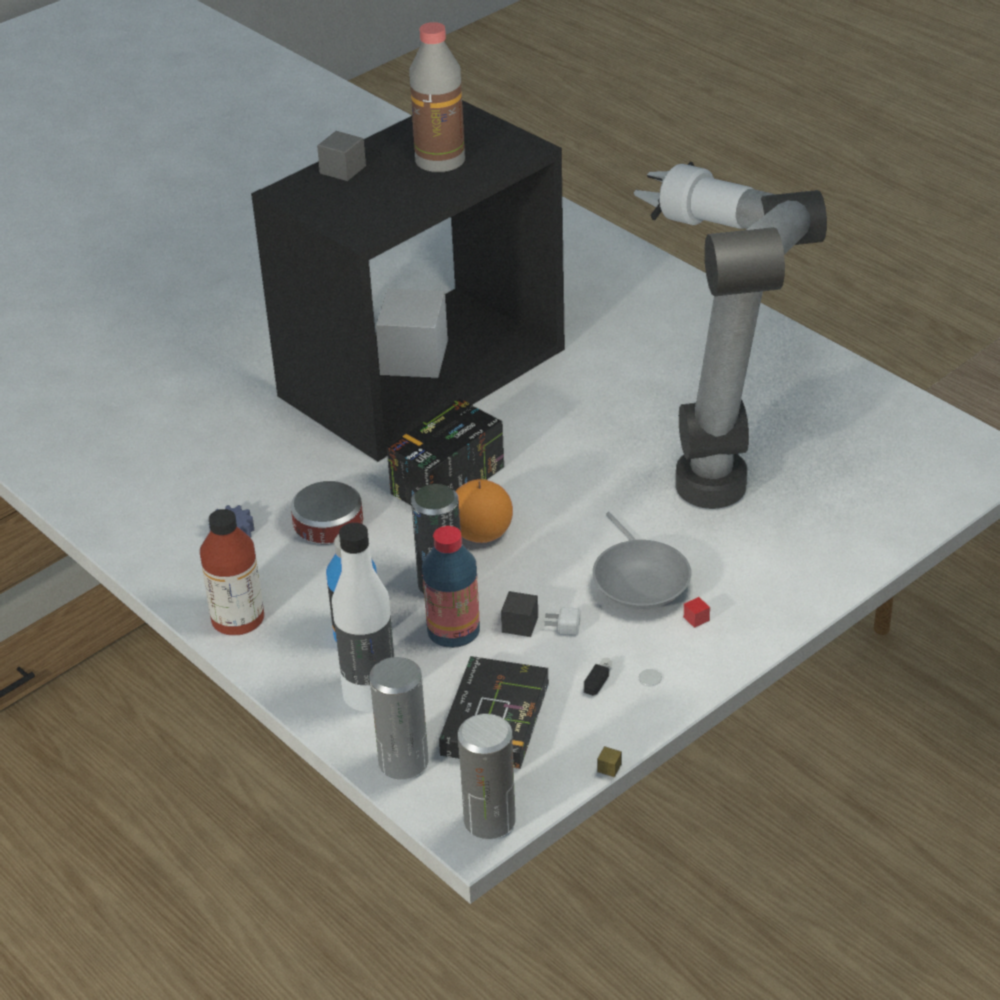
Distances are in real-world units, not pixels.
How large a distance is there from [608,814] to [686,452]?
989 millimetres

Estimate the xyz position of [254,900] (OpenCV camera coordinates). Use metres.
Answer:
(-0.377, 0.615, 3.108)

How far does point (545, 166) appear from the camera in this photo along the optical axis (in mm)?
2497

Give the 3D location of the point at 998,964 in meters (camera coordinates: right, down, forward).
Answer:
(0.732, 0.682, 2.969)

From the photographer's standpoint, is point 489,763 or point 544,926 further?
point 544,926

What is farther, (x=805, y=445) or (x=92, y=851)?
(x=92, y=851)

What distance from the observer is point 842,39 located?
5.217 metres

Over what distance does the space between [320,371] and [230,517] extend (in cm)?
36.1

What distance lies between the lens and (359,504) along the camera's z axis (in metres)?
2.411

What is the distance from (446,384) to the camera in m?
2.622

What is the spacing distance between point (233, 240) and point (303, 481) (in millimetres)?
578

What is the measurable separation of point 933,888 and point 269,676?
4.286 ft

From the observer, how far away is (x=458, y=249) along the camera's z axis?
2.744 metres

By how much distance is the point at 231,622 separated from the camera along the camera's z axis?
7.473 ft

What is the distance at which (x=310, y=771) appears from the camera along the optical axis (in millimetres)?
3311

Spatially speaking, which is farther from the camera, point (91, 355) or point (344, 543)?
point (91, 355)

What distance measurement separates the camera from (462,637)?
2.256 meters

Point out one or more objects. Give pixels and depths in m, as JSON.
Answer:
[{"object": "can", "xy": [399, 717], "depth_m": 2.049}, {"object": "bowl", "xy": [641, 573], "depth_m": 2.343}]
